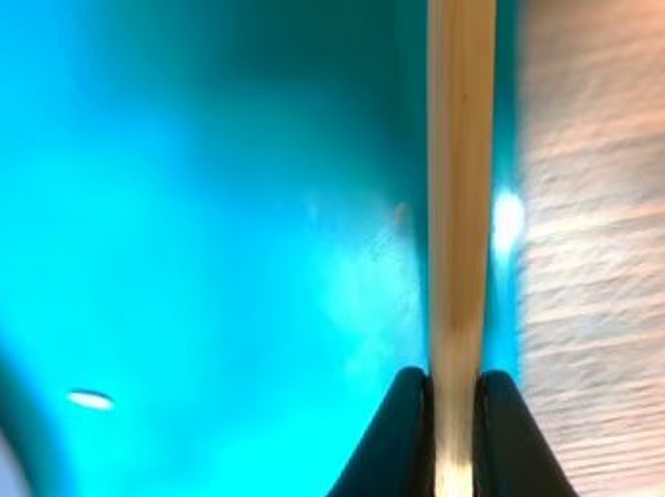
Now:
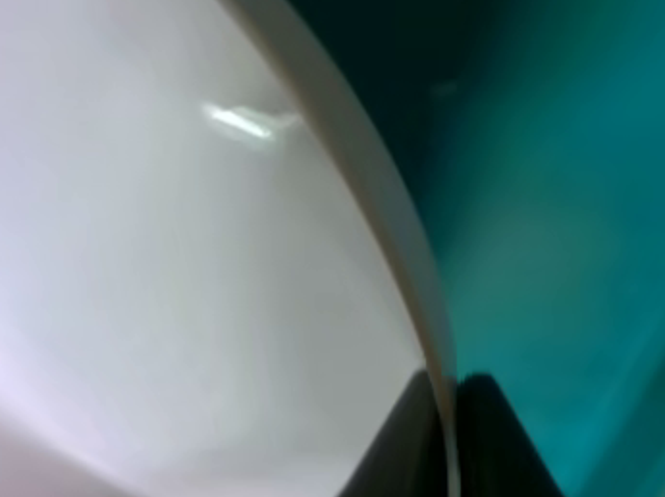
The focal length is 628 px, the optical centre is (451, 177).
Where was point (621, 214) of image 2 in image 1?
[256, 200]
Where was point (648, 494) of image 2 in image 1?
hidden
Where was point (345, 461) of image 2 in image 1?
out of view
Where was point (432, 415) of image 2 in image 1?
on the gripper
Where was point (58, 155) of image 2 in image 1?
out of view
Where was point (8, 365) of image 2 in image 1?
out of view
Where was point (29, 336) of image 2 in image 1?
out of view
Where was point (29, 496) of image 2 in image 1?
out of view
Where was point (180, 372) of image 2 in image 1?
out of view
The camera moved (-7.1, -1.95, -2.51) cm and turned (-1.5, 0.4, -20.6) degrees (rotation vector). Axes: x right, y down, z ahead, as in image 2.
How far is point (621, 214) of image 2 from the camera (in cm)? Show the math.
Match in image 1: (256, 200)
Lens distortion: small
Without the rotation = (256, 200) rotated by (1.5, -0.4, 20.6) degrees = (258, 113)
Disparity in x = 258 − 621 = -363 px
Pixels from centre = 258 − 451 = -193 px
Depth = (focal length × move right − pixels from centre × move ahead) ÷ disparity = (628 × (-7.1) − (-193) × (-2.51)) ÷ (-363) = (-4458.8 − 484.43) ÷ (-363) = -4943.23 ÷ (-363) = 13.6 cm
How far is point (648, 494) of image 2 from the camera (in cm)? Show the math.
Match in image 1: hidden, so can't triangulate
Estimated depth ≈ 17.4 cm
